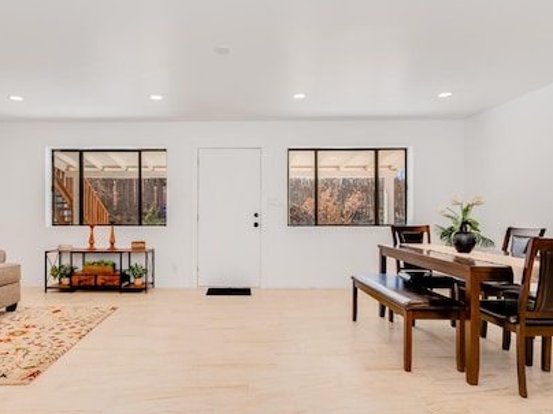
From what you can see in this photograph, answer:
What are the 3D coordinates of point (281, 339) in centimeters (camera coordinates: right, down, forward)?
(3, 112, 335)

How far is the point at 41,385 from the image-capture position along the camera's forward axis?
2.27m

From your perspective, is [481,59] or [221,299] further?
[221,299]

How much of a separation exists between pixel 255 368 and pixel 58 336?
1764 millimetres

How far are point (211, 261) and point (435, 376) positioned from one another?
356cm

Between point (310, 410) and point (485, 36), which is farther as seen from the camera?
point (485, 36)

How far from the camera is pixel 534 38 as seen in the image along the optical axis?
10.6ft

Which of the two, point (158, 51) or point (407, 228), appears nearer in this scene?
point (158, 51)

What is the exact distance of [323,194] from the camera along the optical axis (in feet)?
19.5

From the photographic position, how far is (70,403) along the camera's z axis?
2.07m

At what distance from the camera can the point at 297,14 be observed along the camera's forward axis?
106 inches

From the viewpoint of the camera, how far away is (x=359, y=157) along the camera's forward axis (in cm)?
600

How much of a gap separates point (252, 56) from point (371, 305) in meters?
3.05

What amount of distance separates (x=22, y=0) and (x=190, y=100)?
90.8 inches

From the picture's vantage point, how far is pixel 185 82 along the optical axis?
13.0ft

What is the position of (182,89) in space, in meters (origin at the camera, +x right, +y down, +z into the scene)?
(-1.00, -1.23, 4.16)

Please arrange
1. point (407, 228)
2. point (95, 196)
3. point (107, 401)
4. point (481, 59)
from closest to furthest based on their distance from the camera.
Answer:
point (107, 401)
point (481, 59)
point (407, 228)
point (95, 196)

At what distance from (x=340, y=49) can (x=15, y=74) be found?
9.70ft

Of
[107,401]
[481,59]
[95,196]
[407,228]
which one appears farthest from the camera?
[95,196]

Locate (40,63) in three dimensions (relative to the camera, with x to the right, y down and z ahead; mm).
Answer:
(-2063, -1251, 3325)

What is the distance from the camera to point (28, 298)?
4583 millimetres

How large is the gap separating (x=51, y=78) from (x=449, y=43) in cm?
351

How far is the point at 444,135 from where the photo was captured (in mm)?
5935
